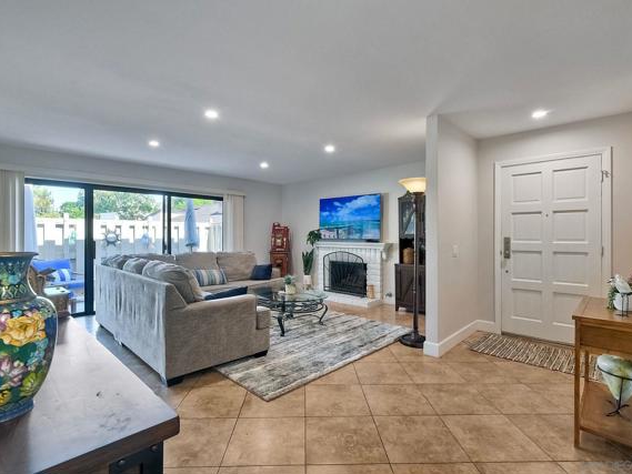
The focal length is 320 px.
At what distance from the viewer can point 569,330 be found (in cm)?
345

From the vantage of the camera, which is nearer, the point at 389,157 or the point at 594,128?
the point at 594,128

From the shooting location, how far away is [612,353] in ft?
5.75

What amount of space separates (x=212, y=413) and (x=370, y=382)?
126cm

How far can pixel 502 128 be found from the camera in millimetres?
3564

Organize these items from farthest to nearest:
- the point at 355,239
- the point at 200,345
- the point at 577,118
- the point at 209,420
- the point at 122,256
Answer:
1. the point at 355,239
2. the point at 122,256
3. the point at 577,118
4. the point at 200,345
5. the point at 209,420

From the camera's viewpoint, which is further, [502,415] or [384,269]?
[384,269]

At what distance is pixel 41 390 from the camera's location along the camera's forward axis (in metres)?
0.90

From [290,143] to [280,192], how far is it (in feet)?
10.9

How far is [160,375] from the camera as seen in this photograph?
277 centimetres

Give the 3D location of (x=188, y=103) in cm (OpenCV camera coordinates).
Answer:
(-116, -121, 293)

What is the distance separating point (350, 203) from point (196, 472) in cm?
498

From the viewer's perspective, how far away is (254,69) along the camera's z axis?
2338mm

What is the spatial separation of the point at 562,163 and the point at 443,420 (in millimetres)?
3001

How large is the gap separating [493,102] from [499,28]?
116 cm

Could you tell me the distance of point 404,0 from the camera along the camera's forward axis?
1.65 metres

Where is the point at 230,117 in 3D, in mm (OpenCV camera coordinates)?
(-869, -1218, 3268)

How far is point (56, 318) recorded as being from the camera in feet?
2.78

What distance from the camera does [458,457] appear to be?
179cm

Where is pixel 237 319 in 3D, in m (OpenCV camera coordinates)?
(-0.73, 0.76, 2.99)

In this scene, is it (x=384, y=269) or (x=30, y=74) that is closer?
(x=30, y=74)

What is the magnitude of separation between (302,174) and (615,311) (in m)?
5.16

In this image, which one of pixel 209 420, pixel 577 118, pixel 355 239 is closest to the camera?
pixel 209 420
